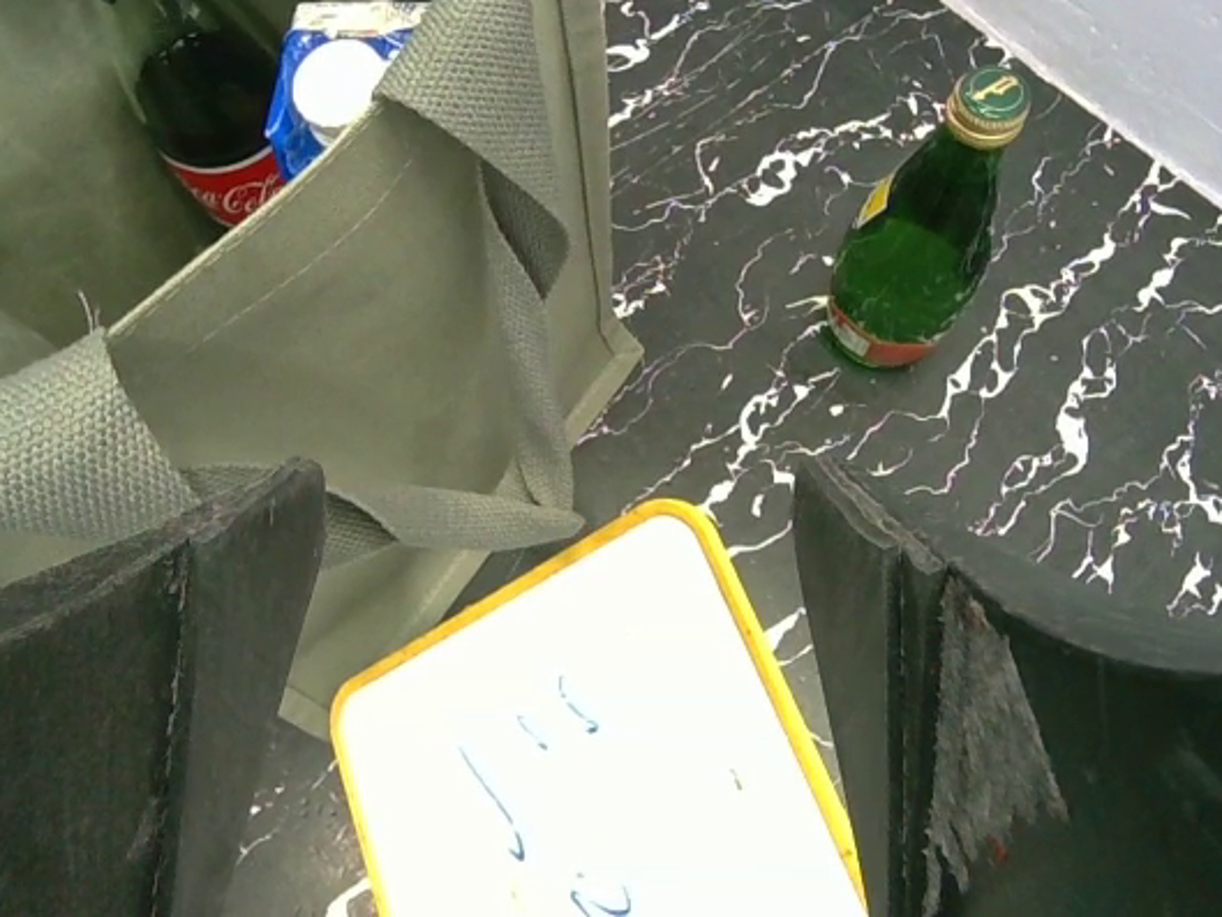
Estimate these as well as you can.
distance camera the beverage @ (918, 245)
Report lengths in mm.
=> 391 mm
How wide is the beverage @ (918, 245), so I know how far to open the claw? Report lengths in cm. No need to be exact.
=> 6 cm
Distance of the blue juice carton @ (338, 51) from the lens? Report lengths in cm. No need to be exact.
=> 27 cm
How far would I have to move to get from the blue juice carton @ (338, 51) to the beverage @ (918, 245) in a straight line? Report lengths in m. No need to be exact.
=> 0.25 m
